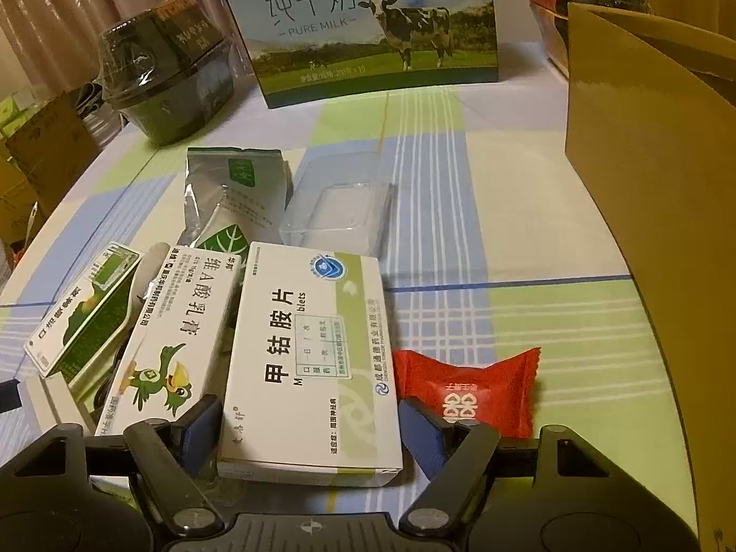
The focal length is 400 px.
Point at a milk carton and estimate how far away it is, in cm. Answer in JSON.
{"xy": [360, 14], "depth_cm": 32.3}
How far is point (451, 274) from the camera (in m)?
0.22
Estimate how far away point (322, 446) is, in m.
0.13
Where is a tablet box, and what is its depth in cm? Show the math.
Position in the image: (315, 356)
Edges: (231, 358), (393, 378)
Size in pixels = sqrt((393 - 231)^2 + (378 - 358)^2) = 163 px
True size ≈ 6.2 cm
Depth = focal length * true size / size in pixels = 400 * 6.2 / 163 = 15.2 cm
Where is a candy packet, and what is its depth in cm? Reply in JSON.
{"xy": [469, 393], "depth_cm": 15.3}
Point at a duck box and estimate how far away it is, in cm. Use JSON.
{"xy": [171, 345], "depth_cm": 16.1}
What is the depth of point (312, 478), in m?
0.13
